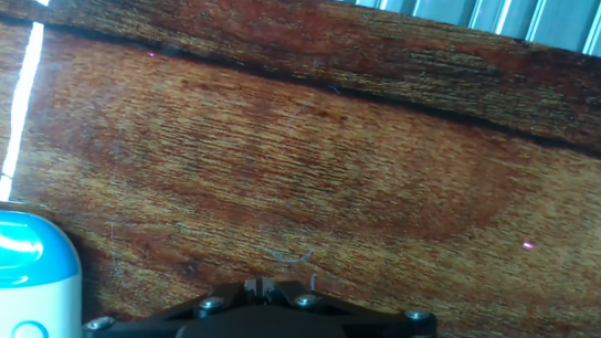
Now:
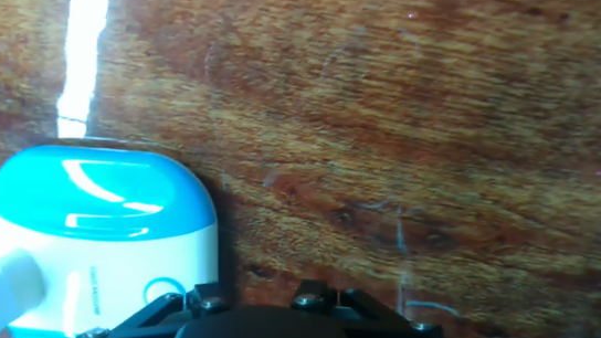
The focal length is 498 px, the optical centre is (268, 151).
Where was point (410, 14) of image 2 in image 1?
[236, 111]
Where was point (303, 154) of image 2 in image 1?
[156, 216]
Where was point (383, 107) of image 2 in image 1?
[218, 180]
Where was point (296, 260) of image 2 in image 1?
[149, 306]
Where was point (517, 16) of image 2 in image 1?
[311, 116]
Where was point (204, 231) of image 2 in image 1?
[70, 280]
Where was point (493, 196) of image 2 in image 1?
[299, 251]
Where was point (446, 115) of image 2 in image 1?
[264, 188]
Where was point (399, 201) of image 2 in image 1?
[231, 256]
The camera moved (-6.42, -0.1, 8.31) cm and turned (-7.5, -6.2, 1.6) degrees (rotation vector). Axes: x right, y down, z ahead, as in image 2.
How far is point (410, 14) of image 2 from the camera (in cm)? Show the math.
Same point in image 1: (236, 111)
Lens distortion: small
Without the rotation = (236, 111) rotated by (7.5, 6.2, -1.6) degrees = (288, 45)
Parallax in x = 288 - 410 = -122 px
Pixels from centre = 288 - 268 = 20 px
Depth = (focal length * move right - pixels from centre * move ahead) / parallax = (498 * (-6.42) - 20 * 8.31) / (-122) = (-3197.16 - 166.2) / (-122) = -3363.36 / (-122) = 27.6 cm
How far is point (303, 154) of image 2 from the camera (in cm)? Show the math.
Same point in image 1: (156, 216)
Lens distortion: small
Without the rotation = (156, 216) rotated by (7.5, 6.2, -1.6) degrees = (213, 152)
Parallax in x = 213 - 303 = -90 px
Pixels from centre = 213 - 268 = -55 px
Depth = (focal length * move right - pixels from centre * move ahead) / parallax = (498 * (-6.42) - (-55) * 8.31) / (-90) = (-3197.16 - (-457.05)) / (-90) = -2740.11 / (-90) = 30.4 cm
